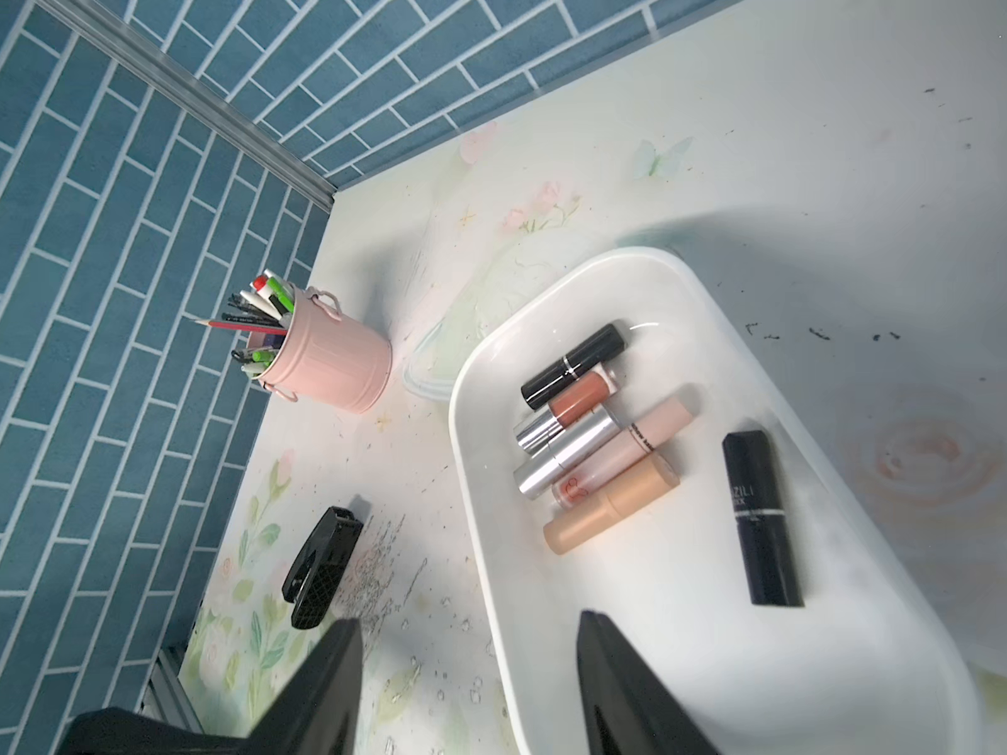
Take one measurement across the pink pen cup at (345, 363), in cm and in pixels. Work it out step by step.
Actual size: about 11.5 cm
Endpoints: (286, 335), (386, 383)
Apparent size = sqrt((386 - 286)^2 + (383 - 335)^2) = 111 px
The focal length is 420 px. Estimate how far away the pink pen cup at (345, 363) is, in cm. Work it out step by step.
Distance = focal length * actual size / apparent size = 420 * 11.5 / 111 = 43.5 cm
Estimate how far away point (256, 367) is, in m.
0.382
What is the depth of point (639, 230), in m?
0.315
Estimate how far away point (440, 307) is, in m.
0.440
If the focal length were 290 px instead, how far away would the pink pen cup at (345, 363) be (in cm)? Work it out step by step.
Distance = focal length * actual size / apparent size = 290 * 11.5 / 111 = 30.0 cm
